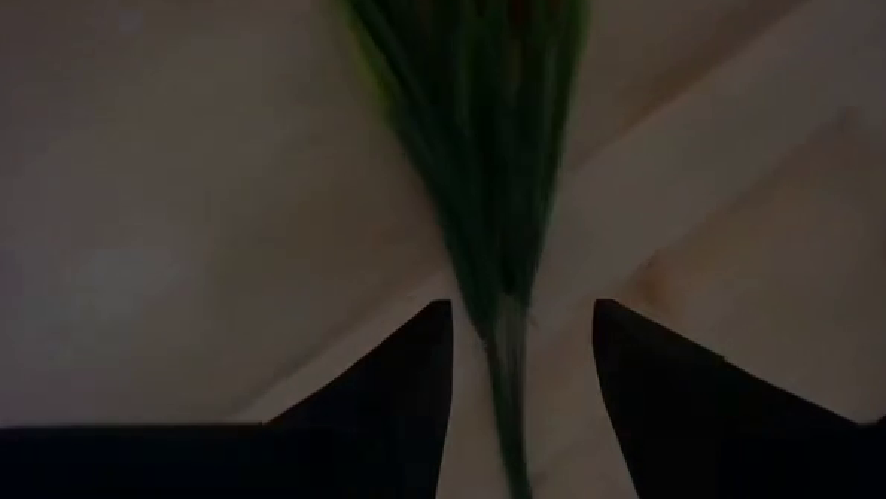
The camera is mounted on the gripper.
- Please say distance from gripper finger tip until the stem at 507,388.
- 7.1 centimeters
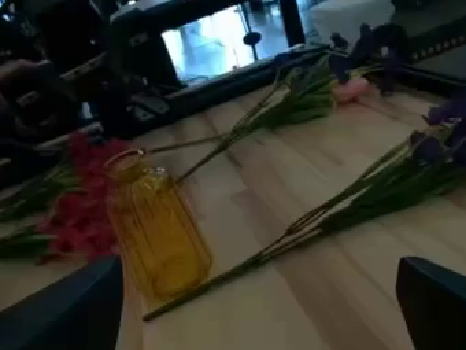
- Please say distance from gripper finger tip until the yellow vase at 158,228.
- 22.4 centimeters
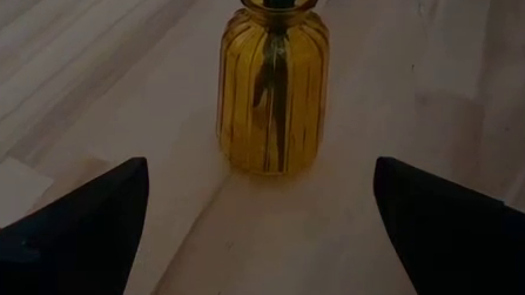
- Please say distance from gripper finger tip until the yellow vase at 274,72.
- 9.0 centimeters
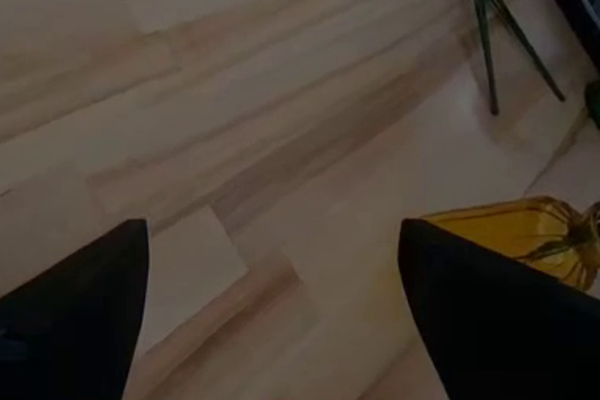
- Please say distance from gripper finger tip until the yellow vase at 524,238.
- 21.9 centimeters
